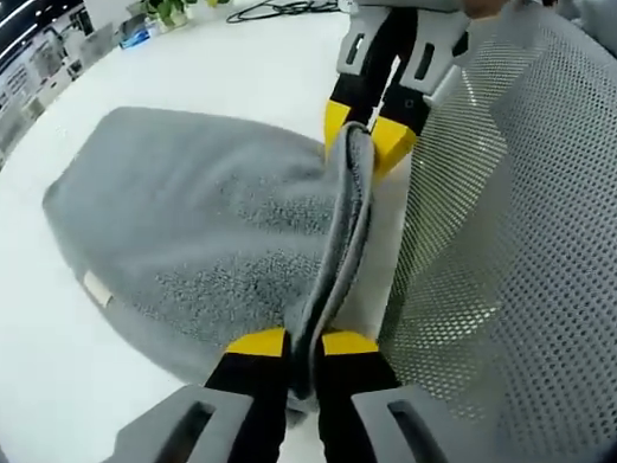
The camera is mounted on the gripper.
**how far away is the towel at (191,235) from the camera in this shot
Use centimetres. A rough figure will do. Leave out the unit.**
16

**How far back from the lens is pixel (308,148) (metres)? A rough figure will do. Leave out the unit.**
0.19

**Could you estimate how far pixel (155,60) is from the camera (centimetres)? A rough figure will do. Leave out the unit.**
37

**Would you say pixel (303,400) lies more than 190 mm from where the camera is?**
no

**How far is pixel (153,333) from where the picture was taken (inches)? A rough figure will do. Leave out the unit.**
5

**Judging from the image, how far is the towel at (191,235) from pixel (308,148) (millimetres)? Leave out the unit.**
108

